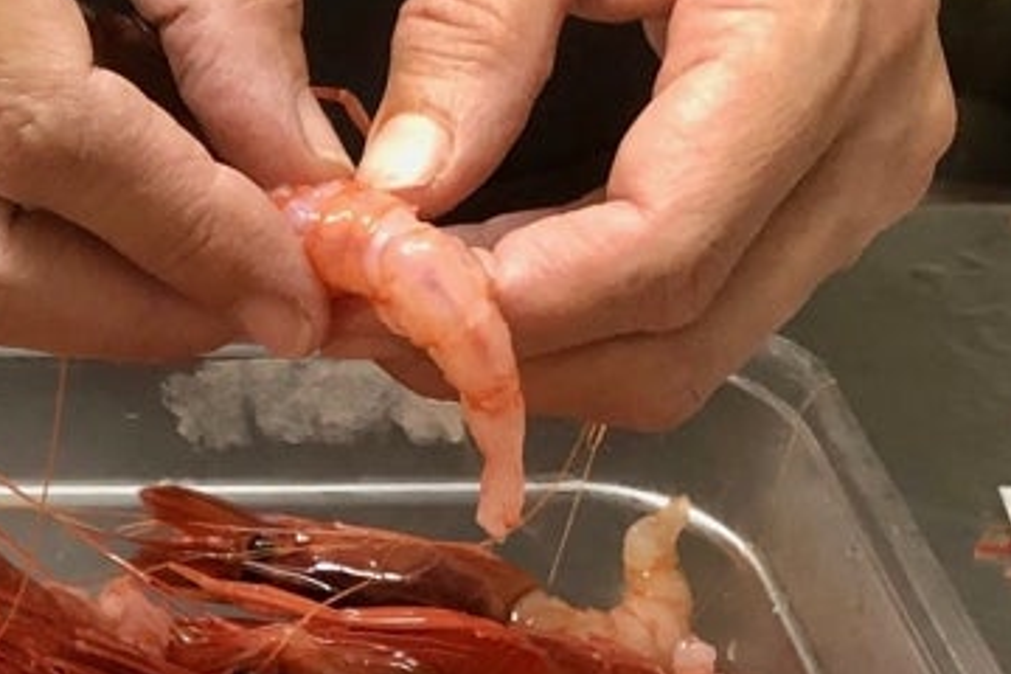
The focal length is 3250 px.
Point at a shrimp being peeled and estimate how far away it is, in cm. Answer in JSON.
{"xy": [425, 315], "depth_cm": 49.6}
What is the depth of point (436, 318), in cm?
49.6
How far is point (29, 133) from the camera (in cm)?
46.8
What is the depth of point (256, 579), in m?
0.654
